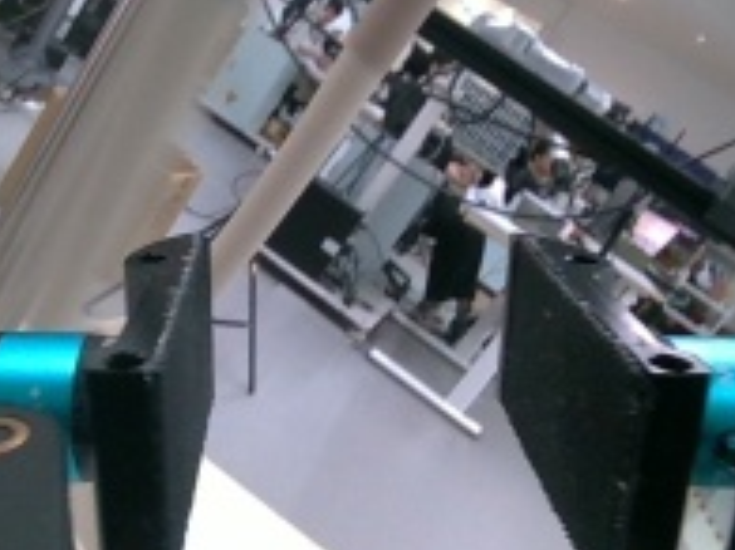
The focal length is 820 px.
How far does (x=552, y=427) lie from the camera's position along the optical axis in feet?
0.32

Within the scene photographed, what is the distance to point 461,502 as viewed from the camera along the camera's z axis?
97.74 inches

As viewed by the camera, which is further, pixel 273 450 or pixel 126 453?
pixel 273 450

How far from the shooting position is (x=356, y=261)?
313.9 cm

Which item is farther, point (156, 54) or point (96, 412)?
point (156, 54)

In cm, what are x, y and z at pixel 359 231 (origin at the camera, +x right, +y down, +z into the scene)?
(-3.6, -16.3, 308.8)

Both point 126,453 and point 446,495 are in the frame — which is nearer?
point 126,453

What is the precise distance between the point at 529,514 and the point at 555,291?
2815 millimetres

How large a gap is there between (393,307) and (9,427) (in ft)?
11.59

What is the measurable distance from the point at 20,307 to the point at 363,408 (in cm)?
245.5

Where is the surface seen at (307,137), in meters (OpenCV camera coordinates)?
(-0.018, -0.039, 0.234)

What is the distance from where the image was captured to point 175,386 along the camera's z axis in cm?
8.4

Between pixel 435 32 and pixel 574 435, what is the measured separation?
92.6cm

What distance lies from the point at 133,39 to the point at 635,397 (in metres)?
0.15

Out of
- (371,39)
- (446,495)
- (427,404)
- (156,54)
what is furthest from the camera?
(427,404)

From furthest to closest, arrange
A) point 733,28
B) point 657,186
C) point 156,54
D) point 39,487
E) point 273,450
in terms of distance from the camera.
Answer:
point 733,28 > point 273,450 > point 657,186 > point 156,54 > point 39,487

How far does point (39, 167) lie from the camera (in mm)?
197

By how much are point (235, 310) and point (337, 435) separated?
20.66 inches

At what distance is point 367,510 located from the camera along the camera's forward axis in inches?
82.05

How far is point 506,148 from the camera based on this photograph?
333.4cm

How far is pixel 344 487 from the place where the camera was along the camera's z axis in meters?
2.10

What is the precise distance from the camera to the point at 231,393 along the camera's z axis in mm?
2140

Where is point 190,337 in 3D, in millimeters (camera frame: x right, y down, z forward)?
(-21, 7, 93)
